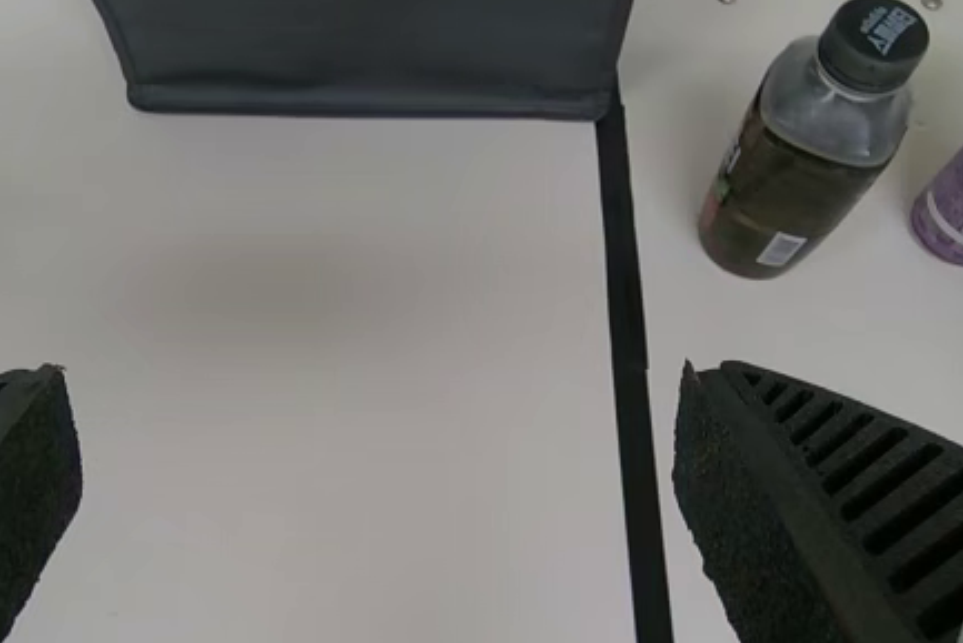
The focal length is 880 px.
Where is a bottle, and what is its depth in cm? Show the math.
Location: (826, 121)
Edges: (753, 105), (882, 170)
Apparent size = sqrt((882 - 753)^2 + (170 - 105)^2) = 144 px
Physical size ≈ 6.4 cm
Distance from the camera = focal length * physical size / apparent size = 880 * 6.4 / 144 = 39.1 cm
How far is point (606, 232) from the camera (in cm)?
51.0
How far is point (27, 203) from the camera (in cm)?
51.2
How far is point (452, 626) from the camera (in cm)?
41.4
